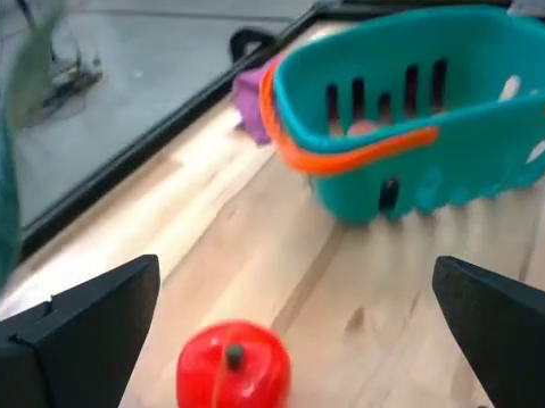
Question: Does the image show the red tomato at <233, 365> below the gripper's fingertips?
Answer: Yes

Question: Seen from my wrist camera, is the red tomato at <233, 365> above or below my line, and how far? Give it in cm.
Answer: Down 7.5 centimetres

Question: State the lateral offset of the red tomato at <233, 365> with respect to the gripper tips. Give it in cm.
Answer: Left 2.5 centimetres

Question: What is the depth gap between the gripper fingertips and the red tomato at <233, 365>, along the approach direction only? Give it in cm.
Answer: ~4.2 centimetres

